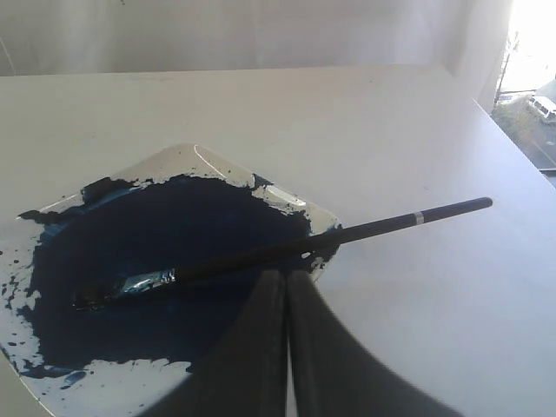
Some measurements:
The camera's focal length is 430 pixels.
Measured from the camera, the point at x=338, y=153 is 48.2 centimetres away.
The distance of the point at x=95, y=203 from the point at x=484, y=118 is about 46.1 centimetres.
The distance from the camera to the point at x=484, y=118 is 53.9 centimetres.
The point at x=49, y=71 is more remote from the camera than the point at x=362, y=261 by 47.3 centimetres.
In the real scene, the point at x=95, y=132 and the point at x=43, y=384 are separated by 35.0 centimetres, point to point.
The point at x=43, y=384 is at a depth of 26.3 centimetres.
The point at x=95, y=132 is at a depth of 54.2 centimetres.
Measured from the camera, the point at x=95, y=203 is 40.5 centimetres away.
